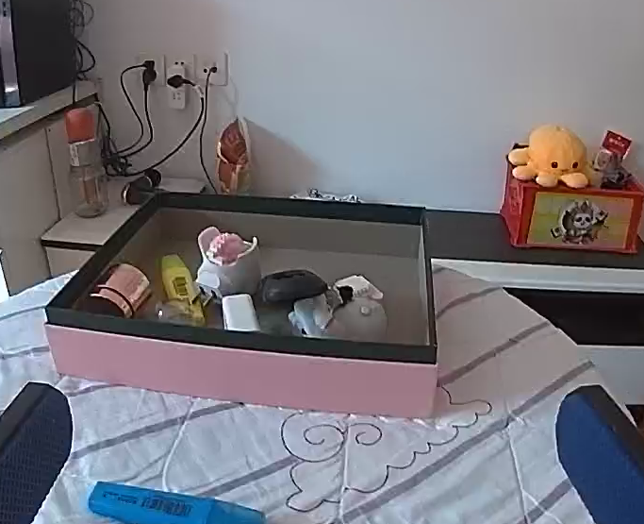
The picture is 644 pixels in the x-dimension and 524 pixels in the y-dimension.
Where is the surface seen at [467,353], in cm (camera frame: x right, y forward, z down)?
(11.5, 44.9, 7.3)

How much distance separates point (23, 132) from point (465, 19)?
1079 mm

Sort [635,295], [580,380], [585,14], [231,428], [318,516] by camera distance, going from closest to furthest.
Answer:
[318,516] → [231,428] → [580,380] → [635,295] → [585,14]

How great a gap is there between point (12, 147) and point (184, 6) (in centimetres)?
57.3

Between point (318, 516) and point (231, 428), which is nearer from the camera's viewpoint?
point (318, 516)

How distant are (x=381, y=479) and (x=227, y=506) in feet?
0.31

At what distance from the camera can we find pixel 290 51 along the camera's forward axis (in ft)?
4.54

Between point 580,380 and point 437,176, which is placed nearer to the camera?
point 580,380

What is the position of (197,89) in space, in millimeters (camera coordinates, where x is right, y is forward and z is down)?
(-324, 1446, -448)

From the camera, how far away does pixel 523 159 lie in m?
1.30

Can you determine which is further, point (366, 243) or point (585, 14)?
point (585, 14)

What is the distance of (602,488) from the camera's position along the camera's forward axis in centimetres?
8.9

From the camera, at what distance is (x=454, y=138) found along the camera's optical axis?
143.8cm

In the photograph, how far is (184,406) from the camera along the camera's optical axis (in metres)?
0.39

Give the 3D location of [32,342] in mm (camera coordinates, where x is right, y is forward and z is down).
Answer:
(-242, 444, 70)

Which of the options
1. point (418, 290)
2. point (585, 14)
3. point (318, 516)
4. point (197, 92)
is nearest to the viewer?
point (318, 516)

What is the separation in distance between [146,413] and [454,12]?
1.24 metres

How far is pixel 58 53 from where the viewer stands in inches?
51.25

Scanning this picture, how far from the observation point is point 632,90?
131.7cm

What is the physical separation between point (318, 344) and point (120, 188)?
123.2cm

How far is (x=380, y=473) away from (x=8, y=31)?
123.3cm

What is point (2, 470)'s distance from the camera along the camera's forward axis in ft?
0.26

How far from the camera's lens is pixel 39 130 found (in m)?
1.21
